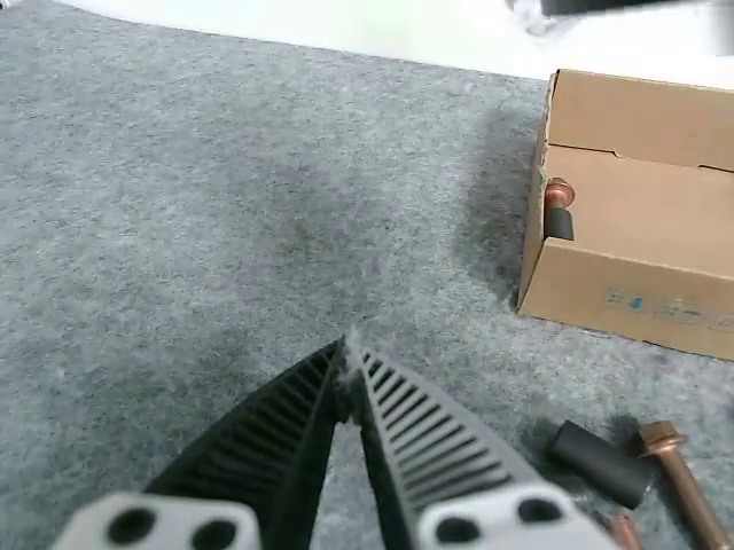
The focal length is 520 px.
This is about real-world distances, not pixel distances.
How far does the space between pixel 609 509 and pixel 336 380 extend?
0.440ft

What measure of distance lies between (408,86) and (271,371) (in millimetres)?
256

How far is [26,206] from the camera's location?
0.949ft

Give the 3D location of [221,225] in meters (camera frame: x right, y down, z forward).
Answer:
(-0.079, -0.028, 0.283)

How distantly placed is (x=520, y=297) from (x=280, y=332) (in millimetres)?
113

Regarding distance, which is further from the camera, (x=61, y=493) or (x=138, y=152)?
(x=138, y=152)

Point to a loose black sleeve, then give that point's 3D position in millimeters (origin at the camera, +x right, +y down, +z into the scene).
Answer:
(596, 461), at (82, 66, 186)

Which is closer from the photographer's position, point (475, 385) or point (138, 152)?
point (475, 385)

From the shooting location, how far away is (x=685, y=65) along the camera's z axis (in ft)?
1.203

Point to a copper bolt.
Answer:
[679,486]

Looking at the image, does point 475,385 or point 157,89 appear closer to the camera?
point 475,385

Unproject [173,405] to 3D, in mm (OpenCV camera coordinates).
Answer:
(-79, 53, 212)

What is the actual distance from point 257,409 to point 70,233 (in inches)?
8.82

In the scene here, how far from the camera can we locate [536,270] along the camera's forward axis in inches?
8.70

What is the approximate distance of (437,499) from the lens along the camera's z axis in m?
0.081

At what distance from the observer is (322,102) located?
368 mm

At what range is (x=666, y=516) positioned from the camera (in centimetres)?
18.8

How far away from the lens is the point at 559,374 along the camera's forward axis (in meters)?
0.226

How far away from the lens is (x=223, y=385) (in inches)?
8.61
